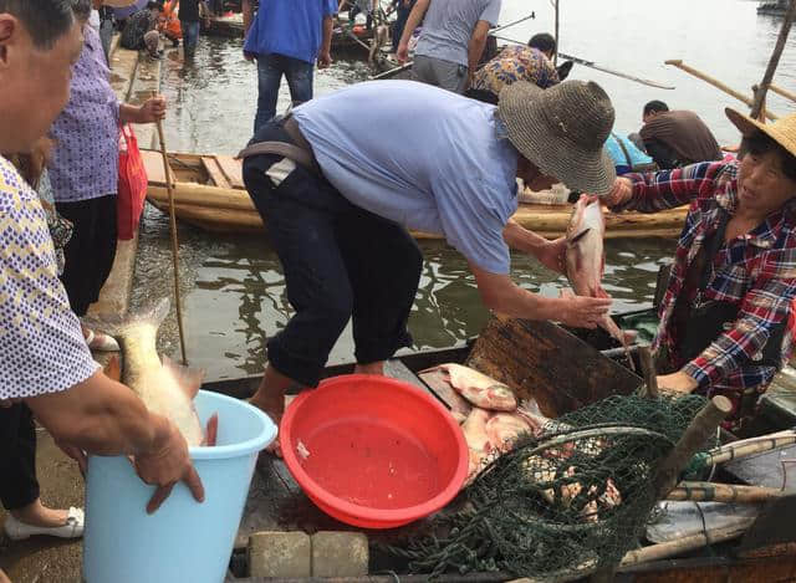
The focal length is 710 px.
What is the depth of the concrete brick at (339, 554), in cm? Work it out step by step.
Opposite edges: (311, 554), (369, 554)
Real span ≈ 22.7 cm
Apparent span = 369 - 311 = 58 px
Depth = focal length · real span / apparent span = 710 · 22.7 / 58 = 277.9 cm
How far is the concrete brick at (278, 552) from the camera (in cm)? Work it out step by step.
Opposite edges: (247, 555), (311, 555)
Real span ≈ 24.5 cm
Apparent span = 311 - 247 = 64 px
Depth = focal length · real span / apparent span = 710 · 24.5 / 64 = 271.8 cm
